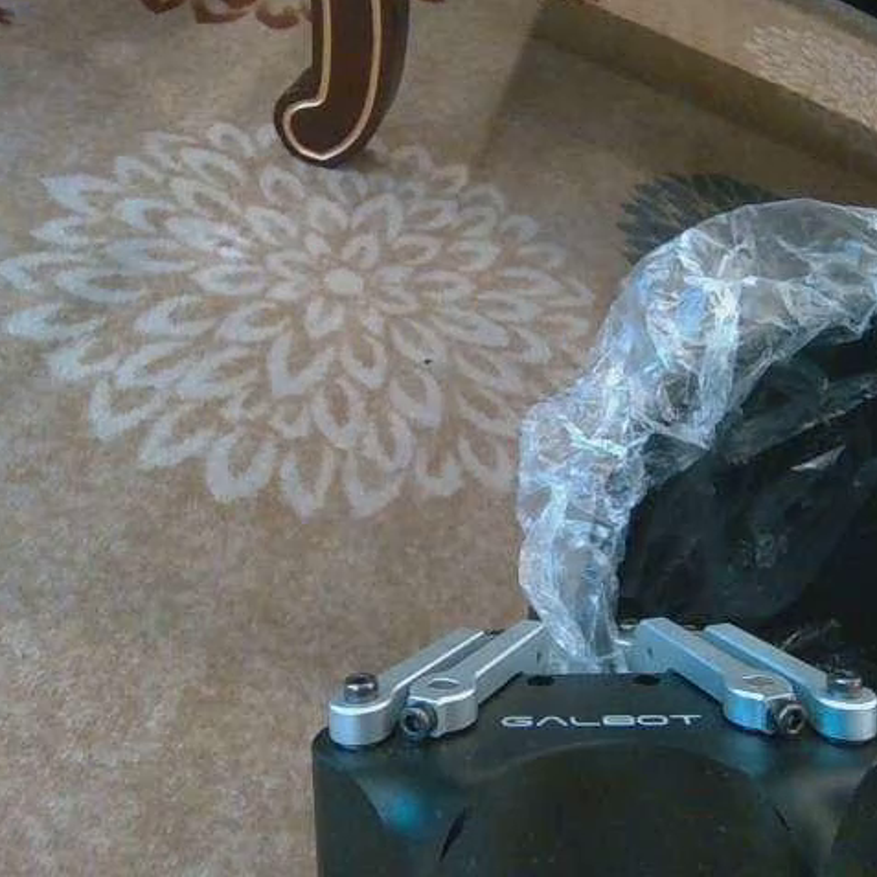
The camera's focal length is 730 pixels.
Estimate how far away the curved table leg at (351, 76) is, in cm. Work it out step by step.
Physical span ≈ 7.3 cm
Edges: (312, 64), (396, 91)
Apparent span = √((396 − 312)² + (91 − 64)²) = 88 px
Depth = focal length × physical span ÷ apparent span = 730 × 7.3 ÷ 88 = 60.6 cm
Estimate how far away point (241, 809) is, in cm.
36.4
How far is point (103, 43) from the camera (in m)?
0.688
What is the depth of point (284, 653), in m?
0.416
